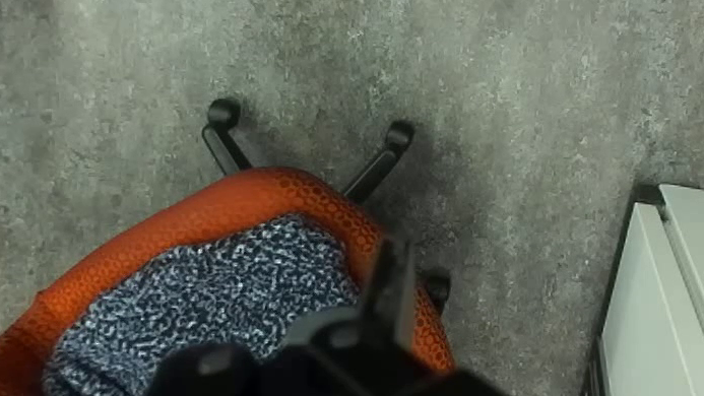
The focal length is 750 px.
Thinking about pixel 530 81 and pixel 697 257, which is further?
pixel 530 81

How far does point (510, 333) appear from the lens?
1.63m

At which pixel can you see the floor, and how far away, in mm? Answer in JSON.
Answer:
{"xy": [545, 43], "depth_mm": 1337}

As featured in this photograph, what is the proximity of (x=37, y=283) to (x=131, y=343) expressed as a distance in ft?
3.13

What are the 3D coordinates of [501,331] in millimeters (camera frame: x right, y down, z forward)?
(331, 297, 1633)

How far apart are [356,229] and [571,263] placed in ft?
2.14

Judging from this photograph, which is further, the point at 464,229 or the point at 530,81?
the point at 464,229

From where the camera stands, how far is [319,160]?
1575mm

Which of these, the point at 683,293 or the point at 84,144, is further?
the point at 84,144

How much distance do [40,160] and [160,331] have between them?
0.86m

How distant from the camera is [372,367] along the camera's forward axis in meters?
0.11

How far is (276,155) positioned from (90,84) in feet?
1.34

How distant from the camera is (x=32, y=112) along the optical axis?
5.583 feet

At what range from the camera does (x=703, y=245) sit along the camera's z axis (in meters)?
1.13

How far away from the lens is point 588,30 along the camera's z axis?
4.285 ft

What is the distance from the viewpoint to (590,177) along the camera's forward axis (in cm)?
142.4

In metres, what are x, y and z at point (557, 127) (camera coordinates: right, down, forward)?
(0.397, -0.137, 1.401)

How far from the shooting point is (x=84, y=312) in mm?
1108
